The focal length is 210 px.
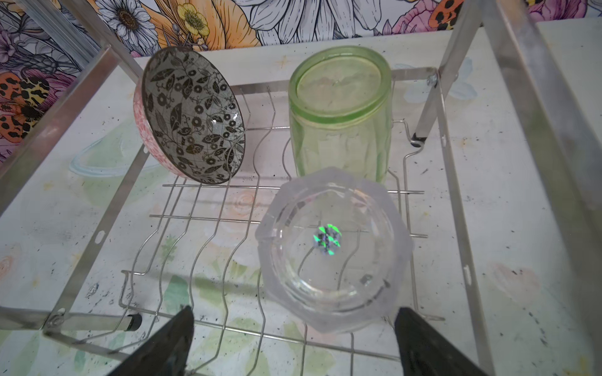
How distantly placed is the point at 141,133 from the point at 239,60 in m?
0.328

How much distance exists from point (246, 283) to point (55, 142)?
199 mm

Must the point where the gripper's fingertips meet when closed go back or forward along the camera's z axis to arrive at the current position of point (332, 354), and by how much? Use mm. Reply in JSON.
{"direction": "forward", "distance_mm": 96}

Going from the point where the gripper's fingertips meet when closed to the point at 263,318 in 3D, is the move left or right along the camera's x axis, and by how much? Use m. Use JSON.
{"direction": "left", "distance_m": 0.030}

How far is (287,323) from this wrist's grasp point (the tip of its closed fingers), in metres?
0.130

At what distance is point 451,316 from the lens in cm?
18.5

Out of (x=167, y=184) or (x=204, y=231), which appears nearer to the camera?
(x=204, y=231)

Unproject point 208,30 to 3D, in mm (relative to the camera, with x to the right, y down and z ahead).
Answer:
(-188, -343, 459)

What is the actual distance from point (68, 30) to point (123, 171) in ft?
1.544

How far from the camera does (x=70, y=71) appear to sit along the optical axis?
0.550 meters

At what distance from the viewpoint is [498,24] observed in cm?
11.6

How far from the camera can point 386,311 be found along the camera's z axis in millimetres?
80

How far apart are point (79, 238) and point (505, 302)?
20.30 inches

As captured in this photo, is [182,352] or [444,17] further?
[444,17]

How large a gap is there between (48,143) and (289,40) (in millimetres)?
424

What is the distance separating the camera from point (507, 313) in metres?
0.179

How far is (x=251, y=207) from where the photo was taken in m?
0.272

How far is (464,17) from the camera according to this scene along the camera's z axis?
15.4 cm

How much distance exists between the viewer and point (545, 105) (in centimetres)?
8.9

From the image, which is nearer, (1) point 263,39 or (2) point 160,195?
(2) point 160,195

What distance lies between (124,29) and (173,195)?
0.478 m

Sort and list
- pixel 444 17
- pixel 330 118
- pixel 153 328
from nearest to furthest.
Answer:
pixel 330 118 → pixel 153 328 → pixel 444 17

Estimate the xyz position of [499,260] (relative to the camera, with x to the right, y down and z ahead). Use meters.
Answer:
(0.191, 0.053, 0.196)

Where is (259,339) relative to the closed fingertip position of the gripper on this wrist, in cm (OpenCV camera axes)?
(-3.4, 7.8, 11.3)

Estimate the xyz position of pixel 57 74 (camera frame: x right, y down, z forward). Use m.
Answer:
(-0.593, -0.294, 0.529)

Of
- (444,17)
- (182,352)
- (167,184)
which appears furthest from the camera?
(444,17)

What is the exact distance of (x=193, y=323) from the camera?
91 mm
